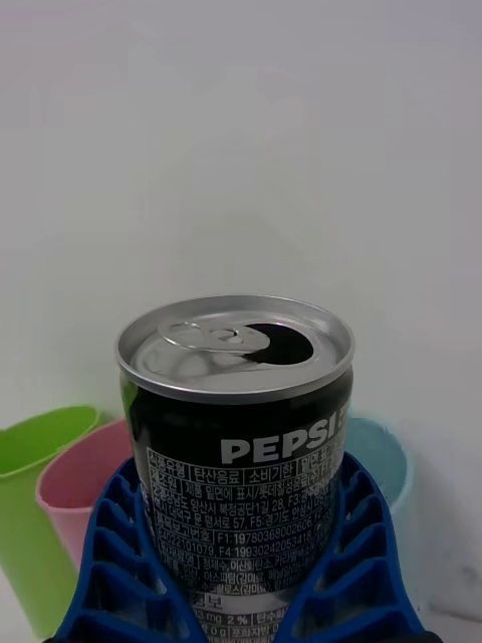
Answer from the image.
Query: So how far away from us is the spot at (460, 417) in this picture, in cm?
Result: 30.9 cm
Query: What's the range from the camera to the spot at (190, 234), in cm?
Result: 38.4 cm
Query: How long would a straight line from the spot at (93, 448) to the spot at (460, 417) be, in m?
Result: 0.360 m
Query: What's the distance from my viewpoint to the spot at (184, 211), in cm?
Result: 38.0 cm
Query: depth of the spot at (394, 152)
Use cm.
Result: 28.0 cm
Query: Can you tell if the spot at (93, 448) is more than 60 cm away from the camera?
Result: no
